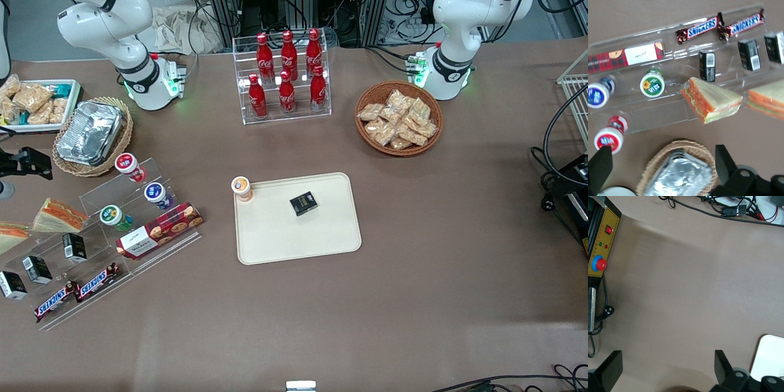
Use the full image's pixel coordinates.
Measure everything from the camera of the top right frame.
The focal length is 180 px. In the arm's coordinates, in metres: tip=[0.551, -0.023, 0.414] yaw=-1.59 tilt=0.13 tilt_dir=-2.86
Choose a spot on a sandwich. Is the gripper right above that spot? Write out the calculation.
Sandwich: at (778, 95)
Where the gripper would land: (668, 70)
Gap right in the picture ≈ 0.229 m
Gap up in the picture ≈ -0.026 m
Picture right, in the arm's axes = (cos(yaw), sin(yaw)) = (cos(-1.59), sin(-1.59)) = (-0.019, -1.000)
Picture up, in the arm's axes = (-sin(yaw), cos(yaw)) = (1.000, -0.019)
Move = gap right × picture right + gap up × picture up = 0.229 × (-0.019, -1.000) + (-0.026) × (1.000, -0.019) = (-0.030, -0.229) m
Target = tip + move = (0.551, -0.023) + (-0.030, -0.229) = (0.521, -0.252) m
Distance to move = √((-0.030)² + (-0.229)²) = 0.231 m
Lined up (within 0.02 m)? 0.231 ≥ 0.02, so no
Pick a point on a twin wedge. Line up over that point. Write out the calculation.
Twin wedge: at (711, 99)
Where the gripper would land: (668, 70)
Gap right in the picture ≈ 0.084 m
Gap up in the picture ≈ -0.022 m
Picture right, in the arm's axes = (cos(yaw), sin(yaw)) = (cos(-1.59), sin(-1.59)) = (-0.019, -1.000)
Picture up, in the arm's axes = (-sin(yaw), cos(yaw)) = (1.000, -0.019)
Move = gap right × picture right + gap up × picture up = 0.084 × (-0.019, -1.000) + (-0.022) × (1.000, -0.019) = (-0.024, -0.084) m
Target = tip + move = (0.551, -0.023) + (-0.024, -0.084) = (0.527, -0.107) m
Distance to move = √((-0.024)² + (-0.084)²) = 0.087 m
Lined up to begin with (within 0.02 m)? 0.087 ≥ 0.02, so no
